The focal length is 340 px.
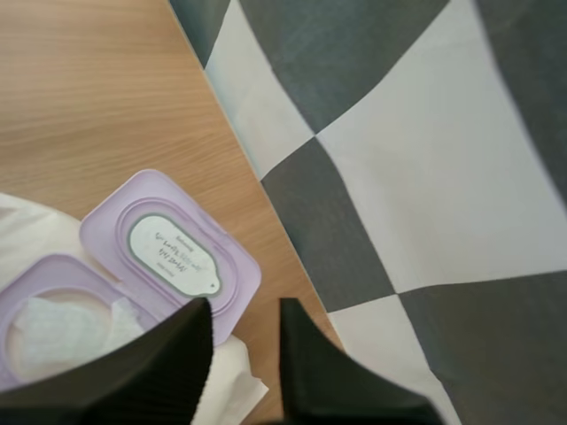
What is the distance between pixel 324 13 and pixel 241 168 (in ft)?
0.53

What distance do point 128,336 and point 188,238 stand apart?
0.235 feet

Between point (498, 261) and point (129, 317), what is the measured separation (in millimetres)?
206

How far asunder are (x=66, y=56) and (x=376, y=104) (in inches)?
10.69

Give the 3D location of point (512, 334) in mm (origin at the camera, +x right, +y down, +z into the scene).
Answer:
(134, 70, 201)

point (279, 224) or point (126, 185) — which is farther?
point (279, 224)

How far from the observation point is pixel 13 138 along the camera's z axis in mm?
254

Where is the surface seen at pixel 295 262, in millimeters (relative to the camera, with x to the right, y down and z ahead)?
(10, 47, 351)

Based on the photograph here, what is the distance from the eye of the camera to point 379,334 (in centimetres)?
31.1

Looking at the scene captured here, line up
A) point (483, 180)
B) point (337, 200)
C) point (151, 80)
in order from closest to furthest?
point (483, 180) → point (337, 200) → point (151, 80)

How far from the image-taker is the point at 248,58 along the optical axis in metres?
0.33

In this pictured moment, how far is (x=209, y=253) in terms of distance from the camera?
0.23 meters

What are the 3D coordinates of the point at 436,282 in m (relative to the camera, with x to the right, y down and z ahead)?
(0.110, 0.049, 0.250)

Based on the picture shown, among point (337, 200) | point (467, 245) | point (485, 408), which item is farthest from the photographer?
point (337, 200)

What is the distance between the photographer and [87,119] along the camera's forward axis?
28.9 centimetres

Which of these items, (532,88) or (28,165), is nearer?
(532,88)

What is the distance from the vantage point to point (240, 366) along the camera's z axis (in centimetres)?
21.7

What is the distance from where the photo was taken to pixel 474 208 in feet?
0.66

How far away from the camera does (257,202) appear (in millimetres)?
353

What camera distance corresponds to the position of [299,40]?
28.2 centimetres

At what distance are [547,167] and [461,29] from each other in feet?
0.29

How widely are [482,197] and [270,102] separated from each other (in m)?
0.20

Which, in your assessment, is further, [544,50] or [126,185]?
[126,185]
